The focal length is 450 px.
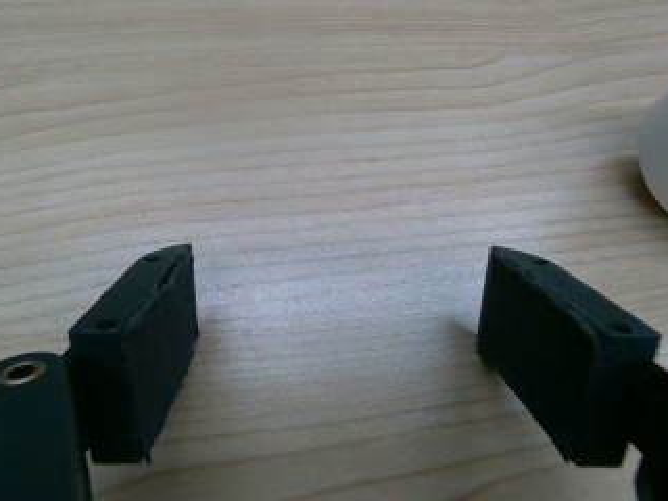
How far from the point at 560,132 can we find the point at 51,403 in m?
0.151

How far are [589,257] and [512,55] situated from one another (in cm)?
8.1

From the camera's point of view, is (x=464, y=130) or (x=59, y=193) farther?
(x=464, y=130)

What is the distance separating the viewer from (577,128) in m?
0.147

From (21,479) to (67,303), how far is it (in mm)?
74

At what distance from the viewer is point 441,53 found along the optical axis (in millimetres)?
162

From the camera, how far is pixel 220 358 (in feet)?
0.337

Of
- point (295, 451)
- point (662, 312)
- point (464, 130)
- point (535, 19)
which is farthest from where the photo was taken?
point (535, 19)

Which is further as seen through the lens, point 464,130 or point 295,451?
point 464,130

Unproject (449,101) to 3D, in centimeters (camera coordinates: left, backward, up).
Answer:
(-3.7, -15.0, 4.8)

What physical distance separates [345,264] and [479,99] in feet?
0.252

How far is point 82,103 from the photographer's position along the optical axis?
0.458ft

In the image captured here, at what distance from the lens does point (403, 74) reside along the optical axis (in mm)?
155

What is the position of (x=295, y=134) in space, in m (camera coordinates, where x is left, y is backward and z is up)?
(0.012, -0.139, 0.036)

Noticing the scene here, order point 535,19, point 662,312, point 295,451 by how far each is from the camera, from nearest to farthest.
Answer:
point 295,451, point 662,312, point 535,19

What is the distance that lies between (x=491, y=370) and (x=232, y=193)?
0.080 metres

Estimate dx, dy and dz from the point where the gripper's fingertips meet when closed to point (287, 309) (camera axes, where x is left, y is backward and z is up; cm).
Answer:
(1.2, 0.4, -0.7)

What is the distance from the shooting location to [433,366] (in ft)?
0.348

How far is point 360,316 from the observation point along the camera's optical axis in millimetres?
111

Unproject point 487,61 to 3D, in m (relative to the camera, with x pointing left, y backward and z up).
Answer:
(-0.053, -0.161, 0.065)

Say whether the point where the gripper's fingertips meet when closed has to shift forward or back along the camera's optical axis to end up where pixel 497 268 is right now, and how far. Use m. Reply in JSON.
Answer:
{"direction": "back", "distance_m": 0.026}

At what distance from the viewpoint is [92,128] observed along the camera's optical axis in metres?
0.135

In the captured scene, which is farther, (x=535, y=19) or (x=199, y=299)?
(x=535, y=19)

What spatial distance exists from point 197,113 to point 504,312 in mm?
107

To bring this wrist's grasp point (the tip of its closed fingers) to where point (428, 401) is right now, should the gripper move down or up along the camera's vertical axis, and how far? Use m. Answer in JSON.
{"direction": "down", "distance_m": 0.026}

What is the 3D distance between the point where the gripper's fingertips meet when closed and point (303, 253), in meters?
0.011

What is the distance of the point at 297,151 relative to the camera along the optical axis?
5.32 inches
